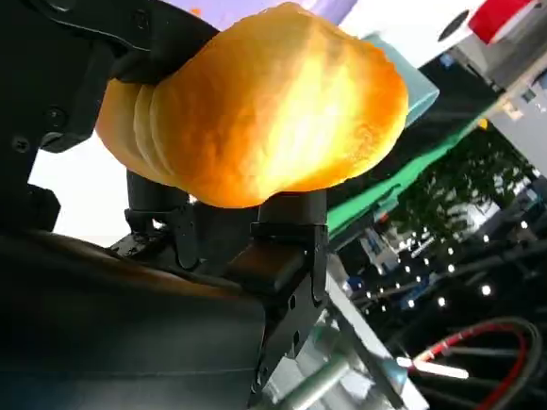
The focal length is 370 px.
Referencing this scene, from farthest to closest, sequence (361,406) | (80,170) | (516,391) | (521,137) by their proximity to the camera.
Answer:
(516,391), (521,137), (361,406), (80,170)

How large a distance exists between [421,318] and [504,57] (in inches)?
166.59

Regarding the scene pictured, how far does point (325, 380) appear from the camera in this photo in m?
1.206

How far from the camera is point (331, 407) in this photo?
1542 mm

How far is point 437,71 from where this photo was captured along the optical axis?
98.0cm

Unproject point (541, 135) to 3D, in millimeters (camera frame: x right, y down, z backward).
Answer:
(1580, -412, -2177)

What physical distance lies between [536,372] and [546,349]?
12.80 inches

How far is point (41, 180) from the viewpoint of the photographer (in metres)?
0.251

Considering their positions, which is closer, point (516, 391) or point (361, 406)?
point (361, 406)

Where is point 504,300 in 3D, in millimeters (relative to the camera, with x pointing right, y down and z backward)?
(2877, 1193, -4591)

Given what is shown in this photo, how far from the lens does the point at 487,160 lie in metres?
3.475

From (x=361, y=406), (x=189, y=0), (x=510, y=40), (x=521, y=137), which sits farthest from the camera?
(x=521, y=137)

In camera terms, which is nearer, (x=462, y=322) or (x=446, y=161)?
(x=446, y=161)

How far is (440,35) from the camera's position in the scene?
1.837 feet

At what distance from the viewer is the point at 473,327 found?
4.771m

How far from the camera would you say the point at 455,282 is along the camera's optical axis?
4.912 metres

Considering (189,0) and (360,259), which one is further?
(360,259)

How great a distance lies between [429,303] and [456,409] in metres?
1.446

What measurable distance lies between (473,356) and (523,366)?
1.063 metres

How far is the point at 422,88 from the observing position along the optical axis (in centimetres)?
39.1

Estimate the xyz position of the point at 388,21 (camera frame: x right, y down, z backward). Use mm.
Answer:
(125, -200, -403)

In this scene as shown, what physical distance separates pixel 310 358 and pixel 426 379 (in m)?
4.113

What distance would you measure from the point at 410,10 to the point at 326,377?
3.686ft
